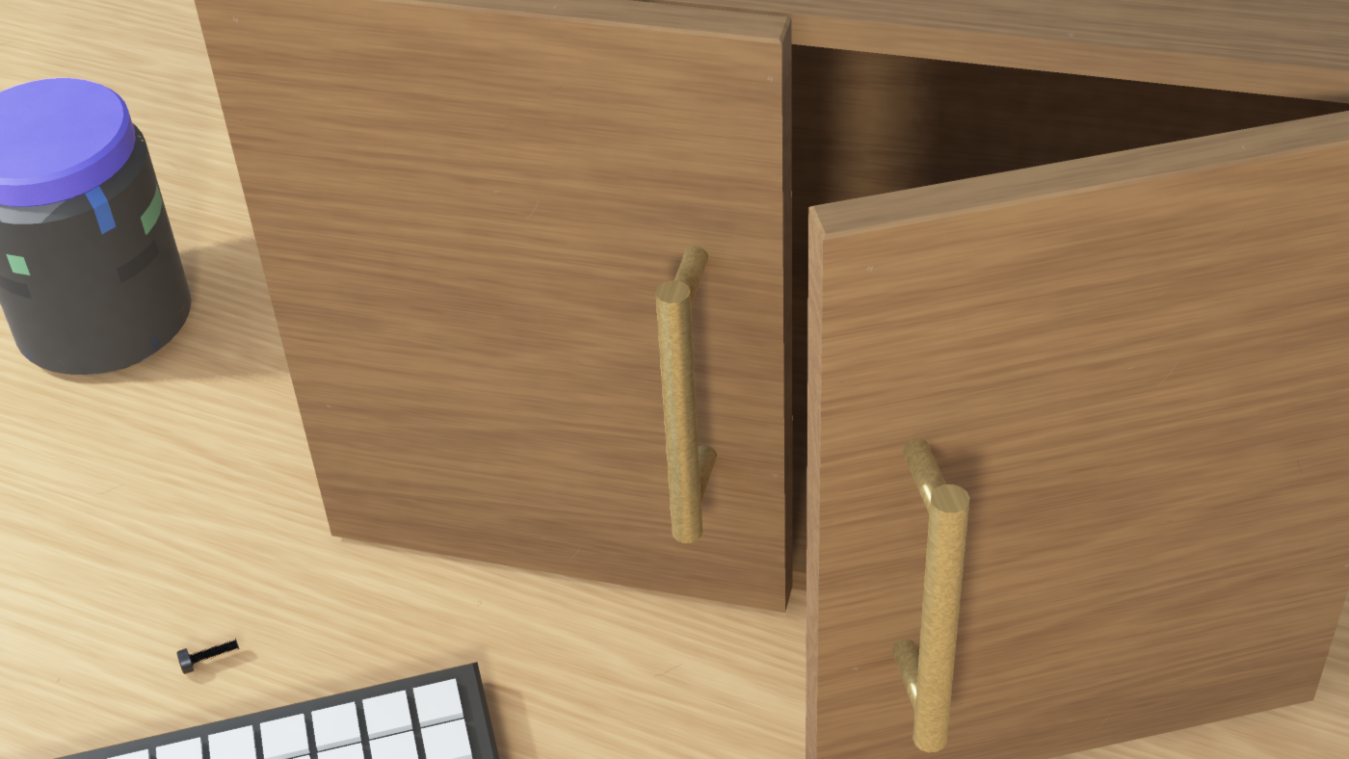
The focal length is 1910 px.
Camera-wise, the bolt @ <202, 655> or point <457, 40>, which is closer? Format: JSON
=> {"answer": "point <457, 40>"}
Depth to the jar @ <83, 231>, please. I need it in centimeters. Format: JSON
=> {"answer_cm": 80.7}
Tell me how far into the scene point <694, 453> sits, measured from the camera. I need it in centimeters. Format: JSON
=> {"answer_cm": 64.7}
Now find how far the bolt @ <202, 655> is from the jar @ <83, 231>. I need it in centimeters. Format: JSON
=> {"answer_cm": 19.4}
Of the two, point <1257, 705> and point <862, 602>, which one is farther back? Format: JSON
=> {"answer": "point <1257, 705>"}
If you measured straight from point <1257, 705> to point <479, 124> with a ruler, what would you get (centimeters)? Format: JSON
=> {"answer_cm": 35.3}
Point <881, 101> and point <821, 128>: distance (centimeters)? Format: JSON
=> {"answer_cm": 3.1}
